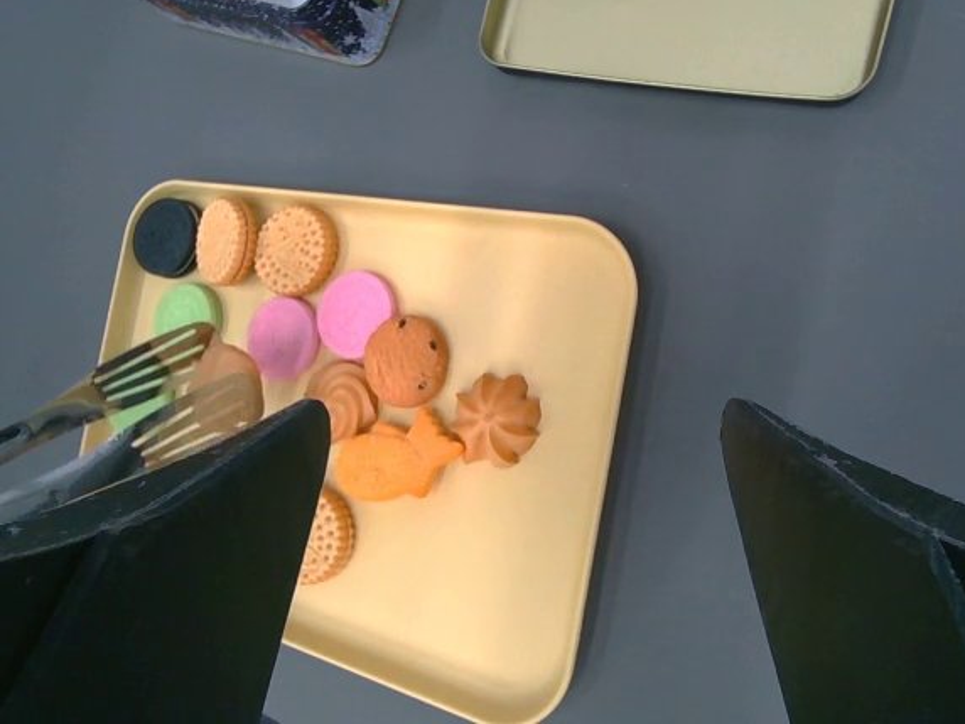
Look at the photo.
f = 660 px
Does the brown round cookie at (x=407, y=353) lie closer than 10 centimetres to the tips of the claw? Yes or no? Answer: no
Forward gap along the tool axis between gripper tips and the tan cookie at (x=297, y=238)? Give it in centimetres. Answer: 17.2 centimetres.
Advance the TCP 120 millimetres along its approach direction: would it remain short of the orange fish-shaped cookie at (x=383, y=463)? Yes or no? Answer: no
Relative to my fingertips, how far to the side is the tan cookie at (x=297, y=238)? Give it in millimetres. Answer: Should be 120 millimetres to the left.
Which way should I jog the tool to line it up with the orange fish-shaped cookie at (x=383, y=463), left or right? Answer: The orange fish-shaped cookie at (x=383, y=463)? left.
